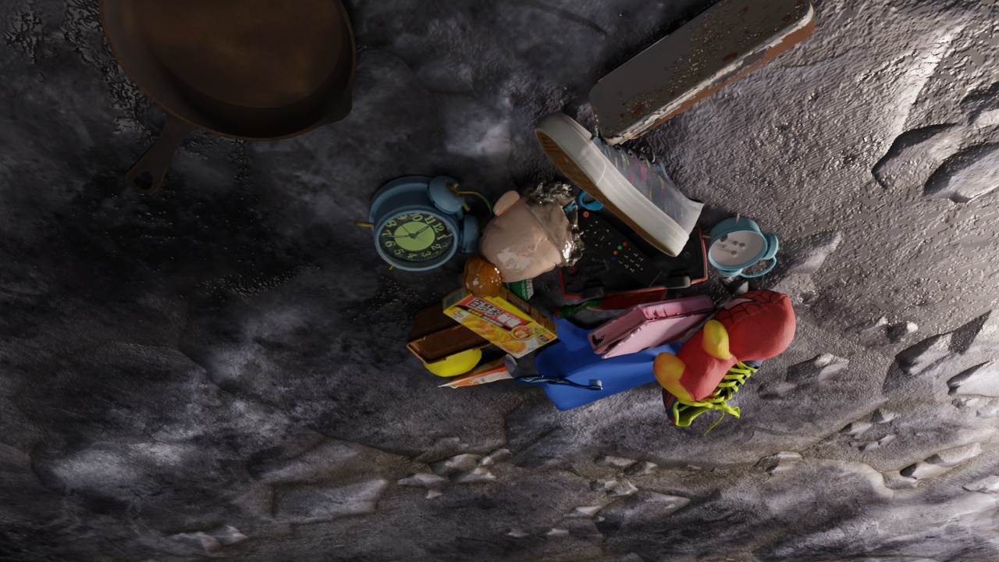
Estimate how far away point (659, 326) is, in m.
0.95
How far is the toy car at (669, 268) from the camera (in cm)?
92.8
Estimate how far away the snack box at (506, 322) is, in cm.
96.2
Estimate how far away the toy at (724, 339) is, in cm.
101.8
